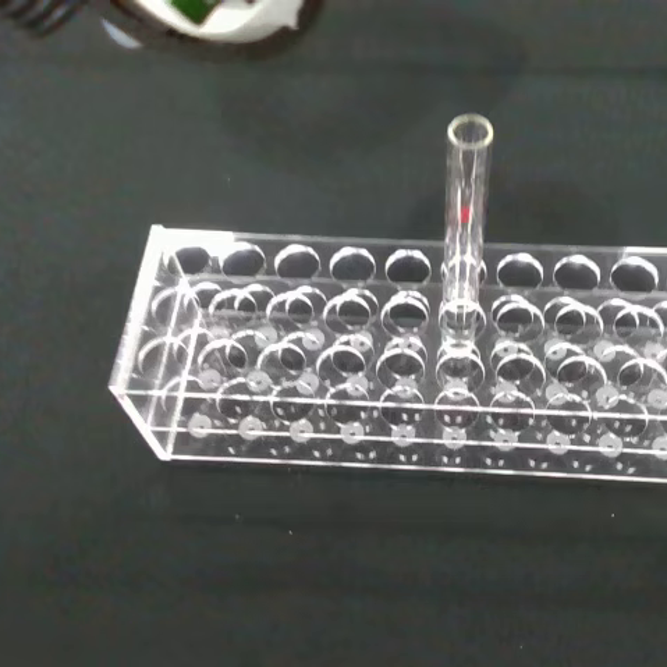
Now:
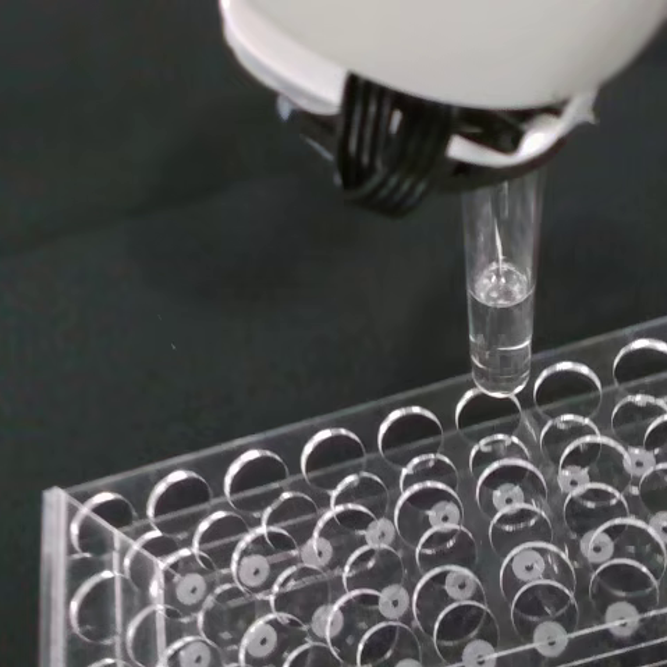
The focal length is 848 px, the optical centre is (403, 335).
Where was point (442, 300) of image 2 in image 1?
hidden
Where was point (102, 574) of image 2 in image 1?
[176, 289]
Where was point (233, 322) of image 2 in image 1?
[298, 157]
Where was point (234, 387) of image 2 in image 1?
[285, 205]
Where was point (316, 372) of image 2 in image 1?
[349, 214]
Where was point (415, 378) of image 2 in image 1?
[420, 242]
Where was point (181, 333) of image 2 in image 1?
[257, 152]
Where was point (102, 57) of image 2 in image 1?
out of view
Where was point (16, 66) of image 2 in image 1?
out of view
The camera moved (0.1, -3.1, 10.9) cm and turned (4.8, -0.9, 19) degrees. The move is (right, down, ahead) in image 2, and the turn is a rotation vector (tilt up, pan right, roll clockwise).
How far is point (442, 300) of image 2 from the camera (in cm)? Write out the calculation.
Same point in image 1: hidden, so can't triangulate
Depth ~ 36.2 cm
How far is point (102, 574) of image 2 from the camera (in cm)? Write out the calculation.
Same point in image 1: (176, 289)
Lens distortion: small
With the camera's turn undone = (176, 289) rotated by (-4.8, 0.9, -19) degrees = (198, 433)
Parallax in y = 433 - 574 = -141 px
Pixels from centre = 433 - 335 = 98 px
Depth = (focal length * move down - pixels from centre * move ahead) / parallax = (848 * (-3.1) - 98 * 10.9) / (-141) = (-2628.8 - 1068.2) / (-141) = -3697 / (-141) = 26.2 cm
